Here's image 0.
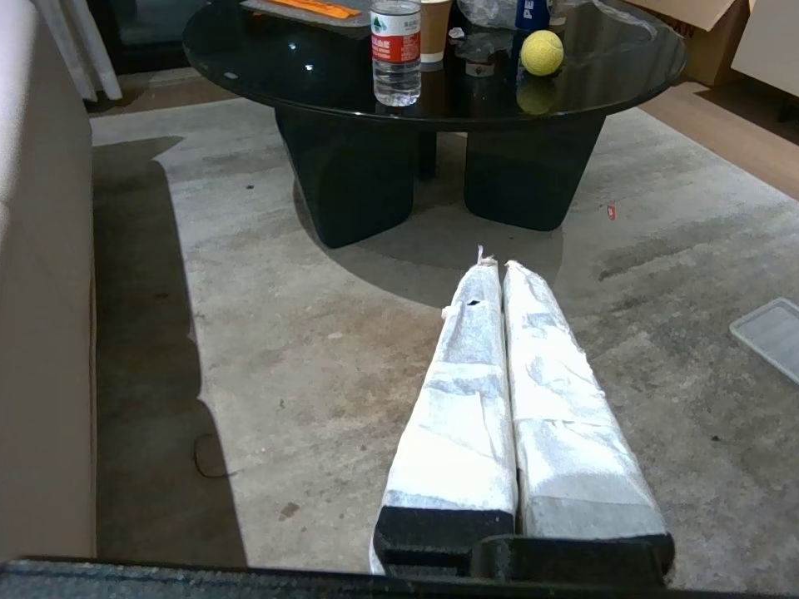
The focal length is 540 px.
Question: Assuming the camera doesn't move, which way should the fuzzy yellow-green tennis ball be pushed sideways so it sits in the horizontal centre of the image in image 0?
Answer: Left

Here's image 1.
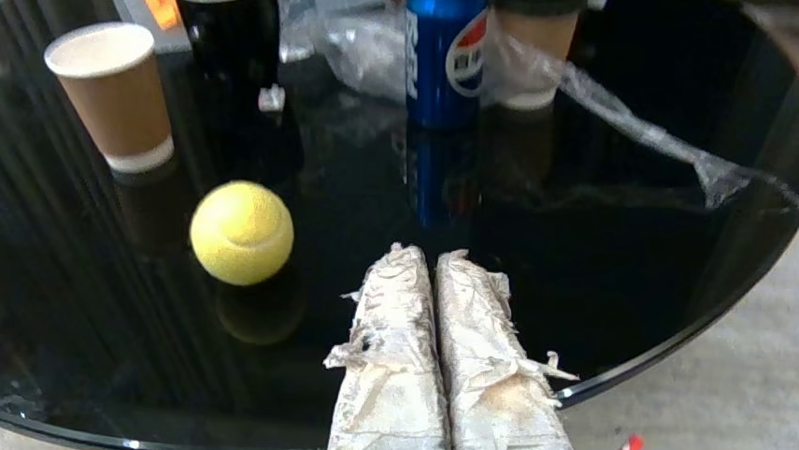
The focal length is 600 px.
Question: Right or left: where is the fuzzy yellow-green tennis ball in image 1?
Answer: Left

